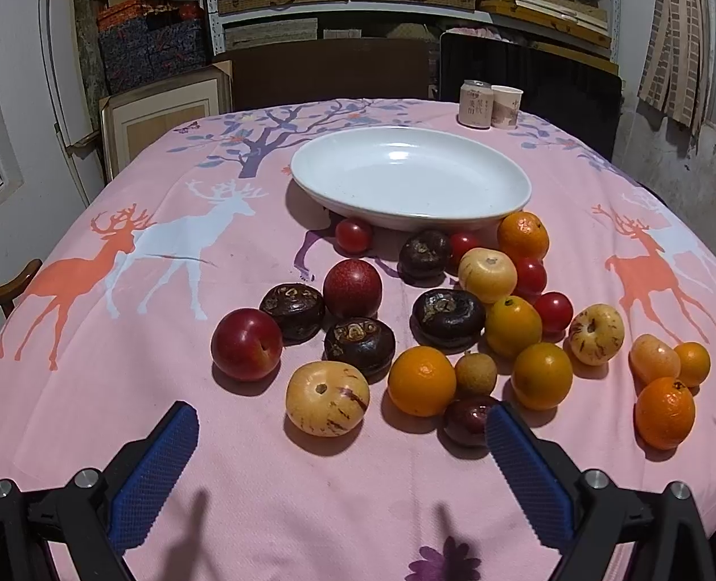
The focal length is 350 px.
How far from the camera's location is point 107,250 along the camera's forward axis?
289 mm

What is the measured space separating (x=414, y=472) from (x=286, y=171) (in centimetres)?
37.1

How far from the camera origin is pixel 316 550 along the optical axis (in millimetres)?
117

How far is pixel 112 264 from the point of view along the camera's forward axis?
275mm

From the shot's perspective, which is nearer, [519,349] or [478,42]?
[519,349]

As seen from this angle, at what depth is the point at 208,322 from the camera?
224mm

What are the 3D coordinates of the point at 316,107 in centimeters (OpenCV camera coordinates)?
(-8.3, -39.0, 66.9)

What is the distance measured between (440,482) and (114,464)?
14.0 cm

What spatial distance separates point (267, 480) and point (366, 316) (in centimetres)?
11.5

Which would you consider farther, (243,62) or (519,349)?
(243,62)

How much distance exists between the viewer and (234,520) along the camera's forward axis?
0.409 ft

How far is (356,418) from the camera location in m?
0.15

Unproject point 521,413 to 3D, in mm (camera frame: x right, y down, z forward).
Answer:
(95, 69, 176)

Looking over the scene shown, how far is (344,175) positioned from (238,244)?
15.4cm

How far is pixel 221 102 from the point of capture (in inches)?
47.77

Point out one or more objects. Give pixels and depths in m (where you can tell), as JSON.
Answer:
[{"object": "pale peach-coloured fruit", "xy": [654, 359]}, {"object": "pink deer-print tabletop", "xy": [130, 366], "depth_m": 0.191}, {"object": "white oval ceramic plate", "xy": [411, 178], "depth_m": 0.383}]

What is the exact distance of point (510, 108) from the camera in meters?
0.57

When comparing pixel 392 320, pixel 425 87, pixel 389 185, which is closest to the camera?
pixel 392 320
